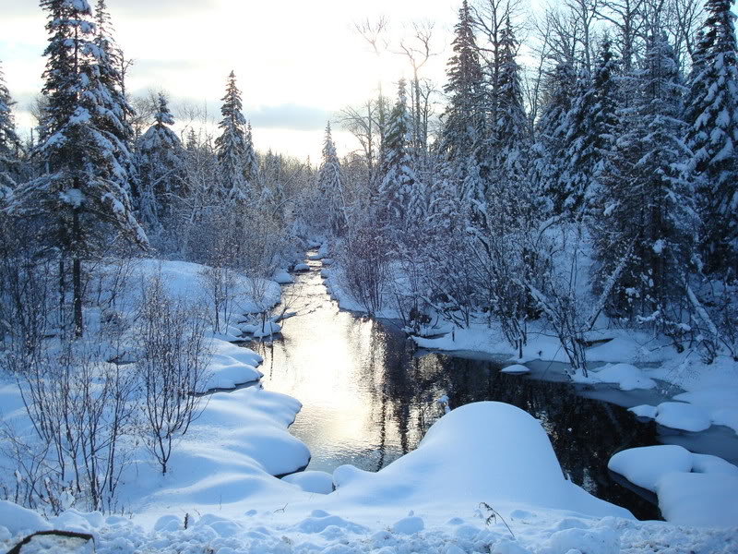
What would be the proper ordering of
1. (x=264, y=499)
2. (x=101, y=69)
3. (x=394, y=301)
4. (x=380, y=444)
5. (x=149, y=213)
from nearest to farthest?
(x=264, y=499)
(x=380, y=444)
(x=101, y=69)
(x=394, y=301)
(x=149, y=213)

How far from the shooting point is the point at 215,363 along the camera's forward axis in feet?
55.0

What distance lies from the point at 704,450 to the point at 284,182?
64.1m

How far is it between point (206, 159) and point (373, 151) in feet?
44.9

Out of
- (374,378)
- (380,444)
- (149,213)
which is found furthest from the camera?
(149,213)

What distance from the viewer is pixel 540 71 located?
3381 cm

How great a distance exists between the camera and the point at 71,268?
63.9 ft

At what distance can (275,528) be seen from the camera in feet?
18.6

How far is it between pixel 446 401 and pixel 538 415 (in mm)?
2500

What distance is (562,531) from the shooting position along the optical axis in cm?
510

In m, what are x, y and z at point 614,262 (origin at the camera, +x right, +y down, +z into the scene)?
(8.78, -0.51, 18.31)

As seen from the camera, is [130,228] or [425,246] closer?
[130,228]

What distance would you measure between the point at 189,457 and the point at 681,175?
16.8m

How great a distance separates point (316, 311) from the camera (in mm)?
27438

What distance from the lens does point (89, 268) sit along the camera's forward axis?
20906 mm

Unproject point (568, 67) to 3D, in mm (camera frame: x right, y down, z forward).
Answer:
(10223, -10695, 26250)

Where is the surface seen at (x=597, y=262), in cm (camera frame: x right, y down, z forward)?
(964, -60, 2166)

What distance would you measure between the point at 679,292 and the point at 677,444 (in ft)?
24.2

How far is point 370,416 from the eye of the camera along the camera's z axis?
13.6 meters

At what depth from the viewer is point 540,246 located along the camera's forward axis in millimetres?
20031

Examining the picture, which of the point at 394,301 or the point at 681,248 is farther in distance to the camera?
the point at 394,301

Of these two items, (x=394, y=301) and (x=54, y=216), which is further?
(x=394, y=301)

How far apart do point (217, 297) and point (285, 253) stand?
18.9 metres
